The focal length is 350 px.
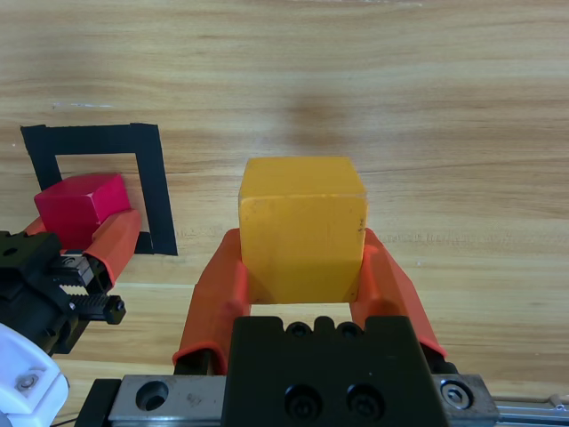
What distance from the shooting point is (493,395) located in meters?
0.313

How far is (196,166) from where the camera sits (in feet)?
0.812

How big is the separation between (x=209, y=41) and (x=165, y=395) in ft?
0.672

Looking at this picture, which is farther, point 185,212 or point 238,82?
point 185,212

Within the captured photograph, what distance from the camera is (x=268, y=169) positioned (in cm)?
12.6

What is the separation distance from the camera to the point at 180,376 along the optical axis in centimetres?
7.6

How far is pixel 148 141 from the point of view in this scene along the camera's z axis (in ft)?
0.797

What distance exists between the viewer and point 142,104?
23.3 centimetres

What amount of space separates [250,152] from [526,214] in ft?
0.651

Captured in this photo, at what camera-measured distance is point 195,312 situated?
9.7 cm

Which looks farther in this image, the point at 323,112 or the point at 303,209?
the point at 323,112

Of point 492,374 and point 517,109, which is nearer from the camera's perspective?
point 517,109

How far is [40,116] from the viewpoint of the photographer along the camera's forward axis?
0.793 feet

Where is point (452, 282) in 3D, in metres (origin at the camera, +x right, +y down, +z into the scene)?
(0.131, 0.048, 0.269)

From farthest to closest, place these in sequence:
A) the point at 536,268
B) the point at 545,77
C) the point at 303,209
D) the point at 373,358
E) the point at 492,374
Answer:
1. the point at 492,374
2. the point at 536,268
3. the point at 545,77
4. the point at 303,209
5. the point at 373,358

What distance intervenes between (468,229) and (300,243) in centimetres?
18.7

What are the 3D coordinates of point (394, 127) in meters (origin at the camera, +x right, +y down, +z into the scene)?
(0.071, -0.061, 0.226)

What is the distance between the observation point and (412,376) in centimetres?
6.7

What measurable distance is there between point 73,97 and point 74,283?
131 mm

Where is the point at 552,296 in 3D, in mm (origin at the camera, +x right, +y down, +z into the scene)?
(208, 59, 267)

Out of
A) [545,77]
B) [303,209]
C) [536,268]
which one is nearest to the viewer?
[303,209]

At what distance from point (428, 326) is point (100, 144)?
24.4 cm

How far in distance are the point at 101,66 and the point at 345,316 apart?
0.839 ft
